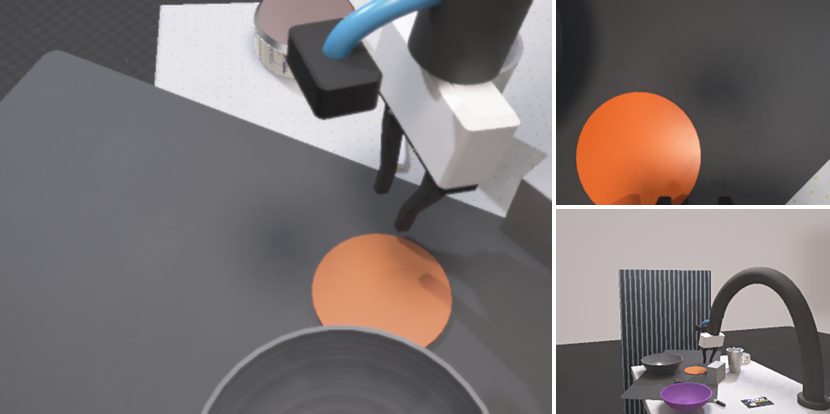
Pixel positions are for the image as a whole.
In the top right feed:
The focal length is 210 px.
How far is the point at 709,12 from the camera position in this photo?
16.2cm

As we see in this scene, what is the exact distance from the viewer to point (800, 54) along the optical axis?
0.154m

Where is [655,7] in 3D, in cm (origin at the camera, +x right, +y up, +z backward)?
(-3.0, 7.5, -16.6)

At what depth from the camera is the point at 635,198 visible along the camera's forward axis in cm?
15.1

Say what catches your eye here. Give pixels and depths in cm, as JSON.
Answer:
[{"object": "coaster", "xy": [638, 151], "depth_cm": 15.3}]

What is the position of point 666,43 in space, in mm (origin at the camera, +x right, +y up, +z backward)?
(-21, 46, -163)

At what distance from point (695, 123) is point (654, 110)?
0.032m

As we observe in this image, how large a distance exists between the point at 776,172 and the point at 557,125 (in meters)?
0.168

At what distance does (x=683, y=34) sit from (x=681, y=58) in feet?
0.061

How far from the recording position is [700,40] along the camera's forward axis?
6.33 inches

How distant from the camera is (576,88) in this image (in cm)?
16.6

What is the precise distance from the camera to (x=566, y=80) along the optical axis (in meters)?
0.167

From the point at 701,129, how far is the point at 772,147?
5.1 centimetres

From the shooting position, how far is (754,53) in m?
0.157

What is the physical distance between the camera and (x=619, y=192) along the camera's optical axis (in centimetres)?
15.2
